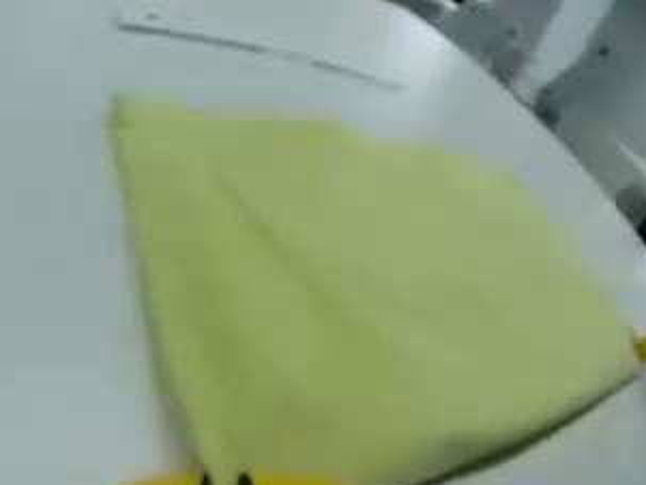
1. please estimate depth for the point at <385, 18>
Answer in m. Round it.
0.80 meters.
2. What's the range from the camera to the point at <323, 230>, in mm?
203 millimeters.
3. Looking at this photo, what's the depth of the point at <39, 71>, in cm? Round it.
22 centimeters.
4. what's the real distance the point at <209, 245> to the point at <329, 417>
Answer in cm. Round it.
8 centimeters.
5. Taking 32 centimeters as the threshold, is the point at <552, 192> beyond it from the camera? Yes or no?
Yes.
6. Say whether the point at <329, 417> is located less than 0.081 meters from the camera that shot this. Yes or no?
No.
